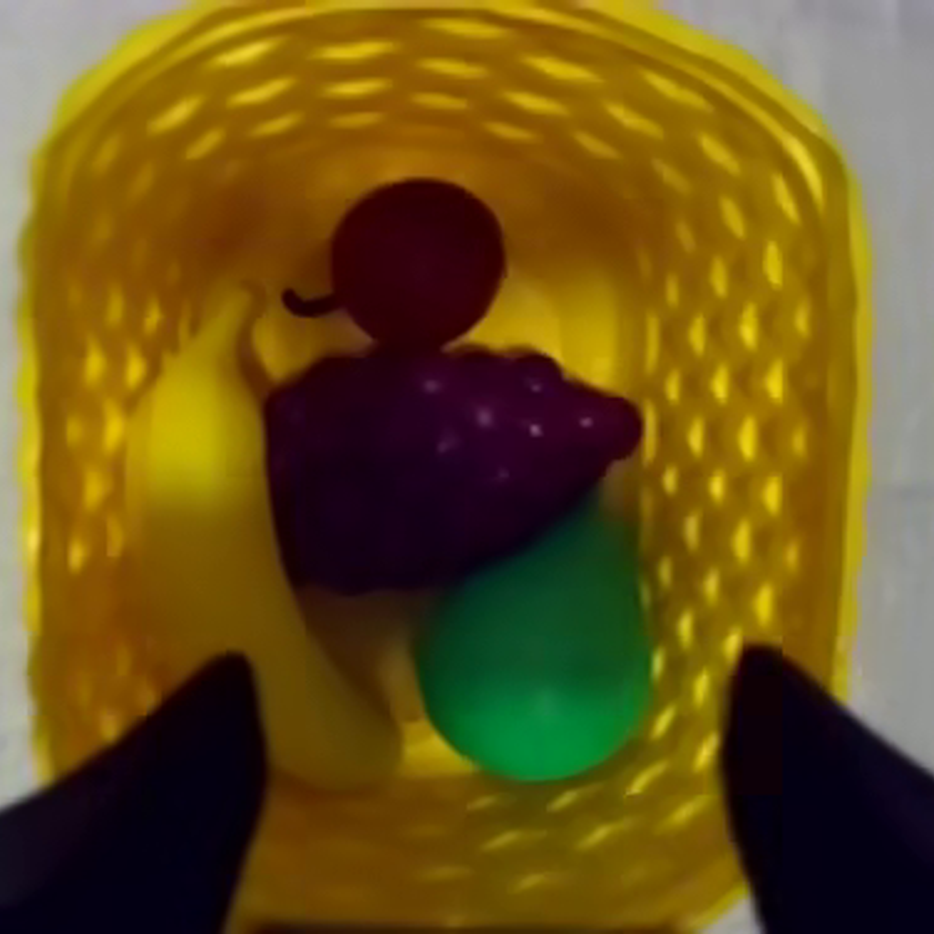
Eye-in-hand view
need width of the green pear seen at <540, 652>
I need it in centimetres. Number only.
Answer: 6.3
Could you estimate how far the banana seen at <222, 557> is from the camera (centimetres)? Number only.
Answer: 21.1
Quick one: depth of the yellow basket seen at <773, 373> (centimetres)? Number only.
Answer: 23.6
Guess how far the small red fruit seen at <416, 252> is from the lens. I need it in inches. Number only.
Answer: 9.5
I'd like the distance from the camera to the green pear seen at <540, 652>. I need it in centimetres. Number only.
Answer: 23.4
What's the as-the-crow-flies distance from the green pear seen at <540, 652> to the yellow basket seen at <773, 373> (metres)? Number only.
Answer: 0.090
